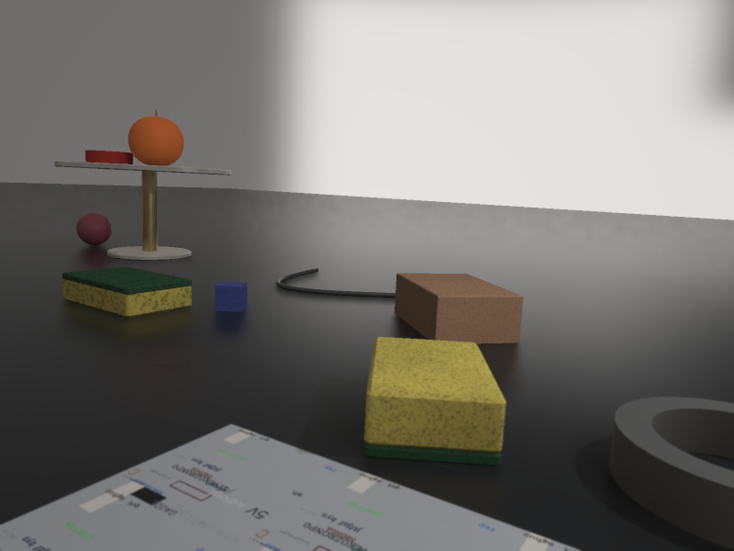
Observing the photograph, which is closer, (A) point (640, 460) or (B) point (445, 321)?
(A) point (640, 460)

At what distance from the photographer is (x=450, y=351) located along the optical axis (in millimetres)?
345

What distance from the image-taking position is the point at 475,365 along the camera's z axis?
319 mm

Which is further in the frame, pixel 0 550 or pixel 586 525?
pixel 586 525

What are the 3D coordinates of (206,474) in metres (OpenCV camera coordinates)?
(-0.071, 0.088, 0.255)

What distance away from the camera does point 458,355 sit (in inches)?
13.26

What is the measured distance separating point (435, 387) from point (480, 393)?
0.071ft

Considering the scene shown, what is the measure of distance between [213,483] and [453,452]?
0.11 m

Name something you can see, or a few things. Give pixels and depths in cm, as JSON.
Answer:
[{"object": "block", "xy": [230, 297], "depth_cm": 56.4}, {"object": "sponge", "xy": [432, 403], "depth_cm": 27.2}]

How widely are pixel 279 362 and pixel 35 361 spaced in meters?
0.16

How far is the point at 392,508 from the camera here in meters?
0.23

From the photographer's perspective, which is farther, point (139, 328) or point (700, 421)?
point (139, 328)

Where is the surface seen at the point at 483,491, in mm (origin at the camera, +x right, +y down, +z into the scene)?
(51, 94, 252)

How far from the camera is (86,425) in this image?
298 mm

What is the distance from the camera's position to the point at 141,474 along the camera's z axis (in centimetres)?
25.2

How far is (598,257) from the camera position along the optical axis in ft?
4.00

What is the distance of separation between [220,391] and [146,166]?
1.818 feet

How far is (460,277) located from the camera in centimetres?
57.5
